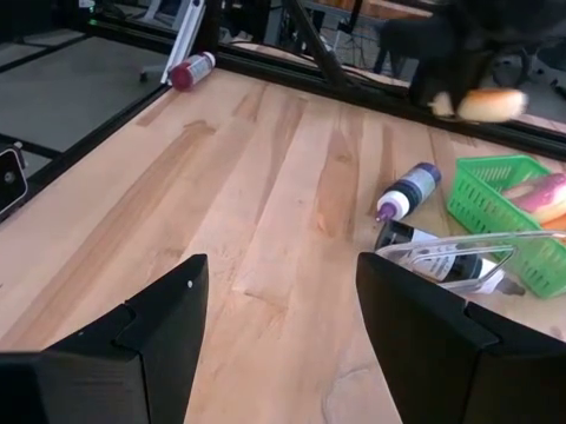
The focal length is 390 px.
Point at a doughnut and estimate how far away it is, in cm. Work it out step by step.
Position in the image: (546, 196)
Endpoints: (536, 180), (554, 218)
Size in the image = √((554 - 536)² + (218 - 180)²) = 42 px
Actual size ≈ 3.8 cm
Depth = focal length · actual size / size in the image = 390 · 3.8 / 42 = 35.3 cm
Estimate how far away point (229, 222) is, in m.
0.346
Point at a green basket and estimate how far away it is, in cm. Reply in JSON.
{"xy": [552, 270], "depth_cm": 30.2}
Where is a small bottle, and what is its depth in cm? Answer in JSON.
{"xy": [192, 70], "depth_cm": 53.0}
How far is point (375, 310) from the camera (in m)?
0.093
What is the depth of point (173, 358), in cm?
7.5
